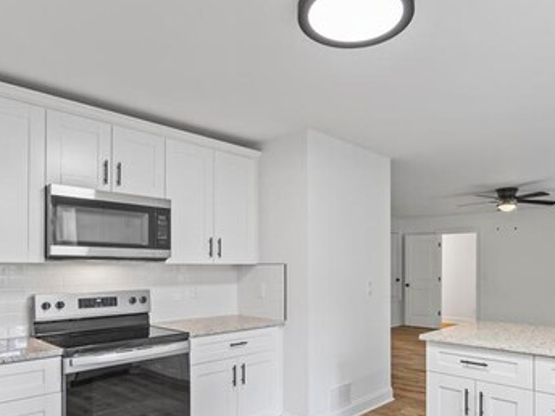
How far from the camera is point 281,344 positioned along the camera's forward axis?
353 cm

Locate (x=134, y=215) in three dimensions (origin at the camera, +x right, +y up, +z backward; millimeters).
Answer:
(-935, -64, -3032)

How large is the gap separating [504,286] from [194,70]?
7258mm

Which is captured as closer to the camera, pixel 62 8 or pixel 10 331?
pixel 62 8

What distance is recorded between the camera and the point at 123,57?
239cm

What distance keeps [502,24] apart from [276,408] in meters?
2.98

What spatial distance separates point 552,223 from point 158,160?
22.4 feet

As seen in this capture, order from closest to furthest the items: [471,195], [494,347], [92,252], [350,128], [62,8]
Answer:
[62,8] → [494,347] → [92,252] → [350,128] → [471,195]

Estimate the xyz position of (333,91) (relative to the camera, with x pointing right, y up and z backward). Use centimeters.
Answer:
(34, 68, -275)

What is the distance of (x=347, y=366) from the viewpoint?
3.66 meters

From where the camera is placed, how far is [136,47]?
228 cm

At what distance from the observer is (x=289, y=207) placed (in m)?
3.60

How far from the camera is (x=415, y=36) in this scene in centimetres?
209

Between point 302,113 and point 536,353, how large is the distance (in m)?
2.06

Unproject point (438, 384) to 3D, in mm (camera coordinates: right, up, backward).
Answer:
(994, -1094, -2616)

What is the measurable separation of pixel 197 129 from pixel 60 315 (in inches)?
65.5

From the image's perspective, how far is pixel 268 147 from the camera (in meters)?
3.86

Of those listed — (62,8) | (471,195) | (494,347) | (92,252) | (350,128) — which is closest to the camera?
(62,8)

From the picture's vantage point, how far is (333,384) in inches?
138

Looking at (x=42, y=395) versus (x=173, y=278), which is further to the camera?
(x=173, y=278)

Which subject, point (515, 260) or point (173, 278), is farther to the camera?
point (515, 260)

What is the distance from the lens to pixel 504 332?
2.67 metres

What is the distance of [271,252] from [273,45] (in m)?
1.87
